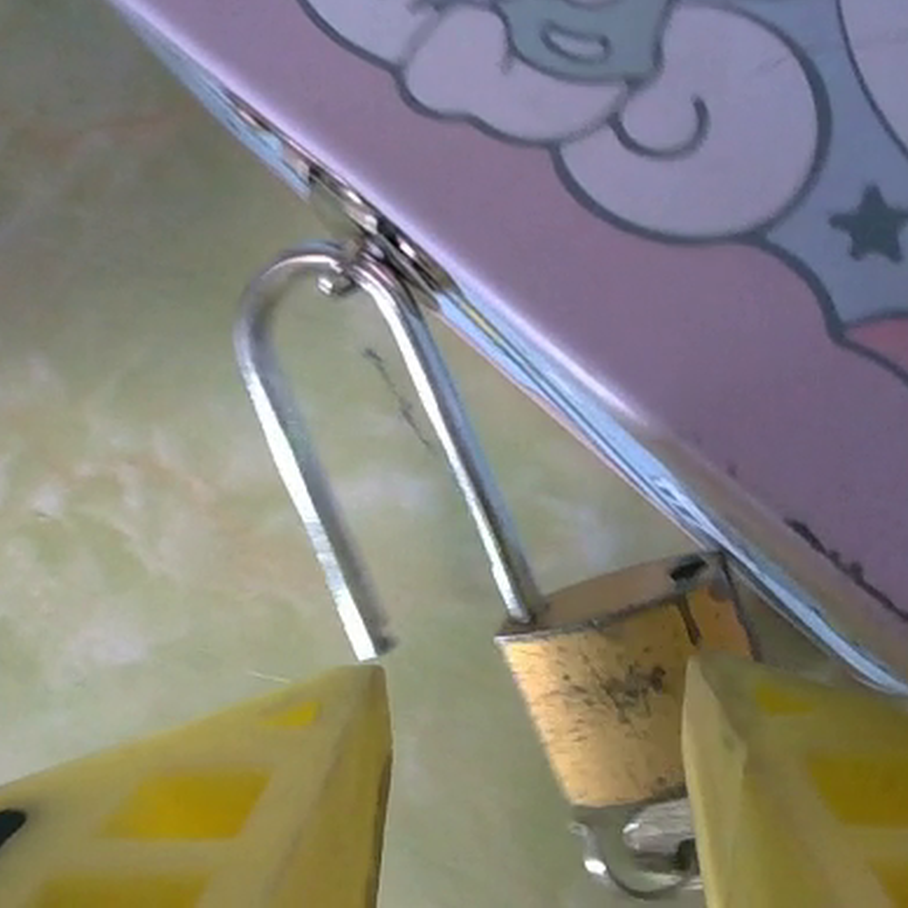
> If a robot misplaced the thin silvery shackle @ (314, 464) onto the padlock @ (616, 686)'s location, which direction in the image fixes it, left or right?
left
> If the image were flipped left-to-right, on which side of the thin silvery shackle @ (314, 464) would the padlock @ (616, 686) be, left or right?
left
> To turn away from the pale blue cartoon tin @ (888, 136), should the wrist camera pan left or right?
left
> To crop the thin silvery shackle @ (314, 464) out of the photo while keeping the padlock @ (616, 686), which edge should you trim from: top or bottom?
top
